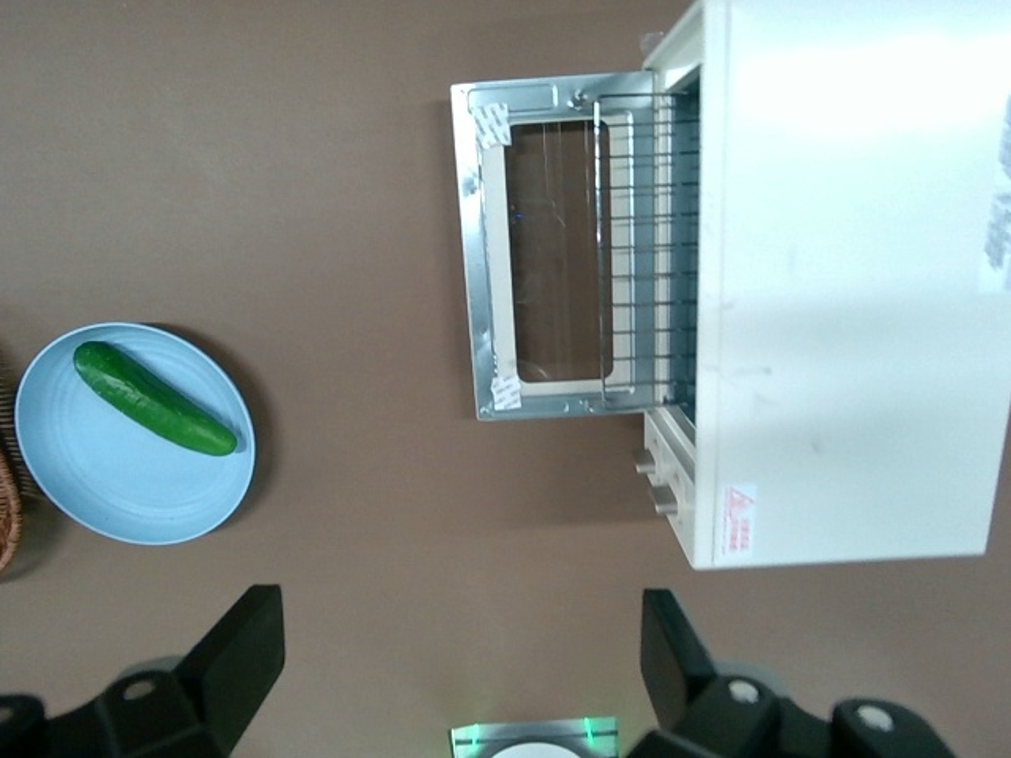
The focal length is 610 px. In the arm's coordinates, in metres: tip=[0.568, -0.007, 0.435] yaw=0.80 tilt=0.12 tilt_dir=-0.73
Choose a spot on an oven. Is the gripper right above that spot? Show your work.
Oven: at (838, 285)
Going straight down, the gripper lands at: (500, 330)
Gap right in the image ~ 0.206 m
Gap up in the image ~ 0.051 m
Image right, in the arm's axes = (cos(yaw), sin(yaw)) = (cos(0.80), sin(0.80)) = (0.697, 0.717)
Image up, in the arm's axes = (-sin(yaw), cos(yaw)) = (-0.717, 0.697)
Move = gap right * image right + gap up * image up = 0.206 * (0.697, 0.717) + 0.051 * (-0.717, 0.697) = (0.107, 0.183) m
Target = tip + move = (0.568, -0.007) + (0.107, 0.183) = (0.675, 0.176) m
Length of the move = sqrt(0.107**2 + 0.183**2) = 0.212 m
Lined up (within 0.02 m)? 0.212 >= 0.02, so no
